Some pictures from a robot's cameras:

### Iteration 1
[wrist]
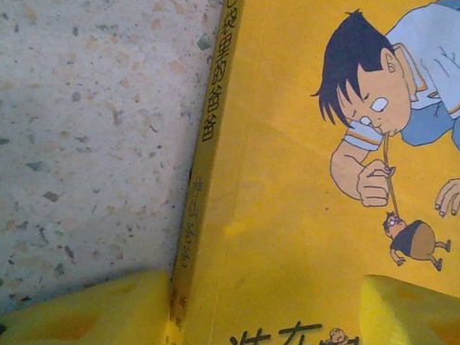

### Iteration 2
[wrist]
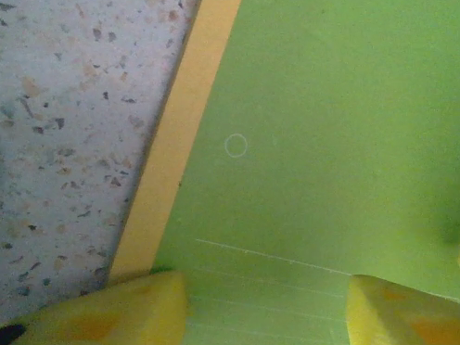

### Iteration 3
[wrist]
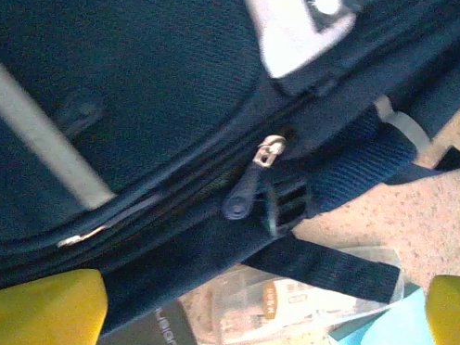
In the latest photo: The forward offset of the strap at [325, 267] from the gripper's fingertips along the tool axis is 96 mm.
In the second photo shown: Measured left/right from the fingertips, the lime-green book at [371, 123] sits 34 mm right.
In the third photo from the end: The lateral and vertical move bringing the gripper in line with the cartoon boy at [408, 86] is 46 mm right and 41 mm up.
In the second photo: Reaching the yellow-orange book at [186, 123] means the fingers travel 20 mm left, 39 mm up and 18 mm forward.
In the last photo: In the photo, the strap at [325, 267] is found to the right of the gripper.
